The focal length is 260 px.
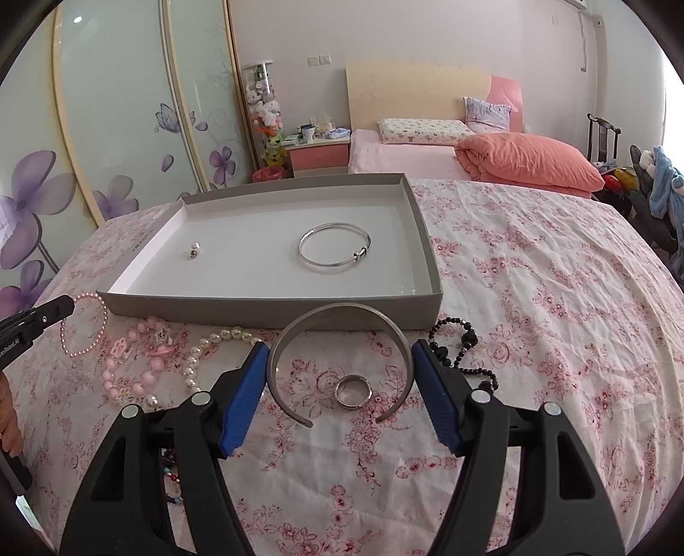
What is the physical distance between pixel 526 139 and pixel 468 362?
125.0 centimetres

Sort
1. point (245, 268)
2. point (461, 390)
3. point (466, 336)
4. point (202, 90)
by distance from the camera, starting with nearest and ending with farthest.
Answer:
1. point (461, 390)
2. point (466, 336)
3. point (245, 268)
4. point (202, 90)

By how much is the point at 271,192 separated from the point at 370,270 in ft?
0.621

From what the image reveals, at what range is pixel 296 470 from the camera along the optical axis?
4.34 inches

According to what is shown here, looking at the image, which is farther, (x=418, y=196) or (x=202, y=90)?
(x=202, y=90)

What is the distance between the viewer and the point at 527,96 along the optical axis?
1.443 m

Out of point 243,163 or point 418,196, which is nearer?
point 418,196

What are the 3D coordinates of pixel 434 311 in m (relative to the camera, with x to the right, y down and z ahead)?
(0.057, 0.021, 0.155)

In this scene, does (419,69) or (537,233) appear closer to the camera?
(537,233)

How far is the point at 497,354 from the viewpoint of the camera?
0.147 metres

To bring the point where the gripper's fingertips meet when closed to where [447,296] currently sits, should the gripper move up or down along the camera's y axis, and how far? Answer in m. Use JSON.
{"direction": "up", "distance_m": 0.022}

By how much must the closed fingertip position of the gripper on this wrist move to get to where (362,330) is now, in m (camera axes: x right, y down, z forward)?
(0.013, -0.001, 0.047)

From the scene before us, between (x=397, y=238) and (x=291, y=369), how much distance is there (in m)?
0.155

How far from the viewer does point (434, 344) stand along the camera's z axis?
153 millimetres

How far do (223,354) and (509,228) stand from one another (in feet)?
0.993

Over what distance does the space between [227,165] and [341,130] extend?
0.897 metres

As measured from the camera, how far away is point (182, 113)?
1.082 metres

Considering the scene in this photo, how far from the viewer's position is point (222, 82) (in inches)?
55.22

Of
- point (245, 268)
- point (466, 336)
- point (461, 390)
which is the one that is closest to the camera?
point (461, 390)

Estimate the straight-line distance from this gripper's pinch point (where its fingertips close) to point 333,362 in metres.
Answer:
0.036

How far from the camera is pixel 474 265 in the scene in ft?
0.697

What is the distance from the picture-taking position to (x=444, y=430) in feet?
0.229

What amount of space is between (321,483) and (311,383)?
6.2 cm

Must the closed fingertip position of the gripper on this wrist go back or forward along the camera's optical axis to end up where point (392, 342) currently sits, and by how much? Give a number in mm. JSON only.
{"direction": "forward", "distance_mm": 37}

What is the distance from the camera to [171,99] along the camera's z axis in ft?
3.209

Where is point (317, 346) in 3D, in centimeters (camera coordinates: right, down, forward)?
(-1.6, 4.5, 17.0)

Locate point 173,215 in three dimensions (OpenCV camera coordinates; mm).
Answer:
(-243, -90, 318)
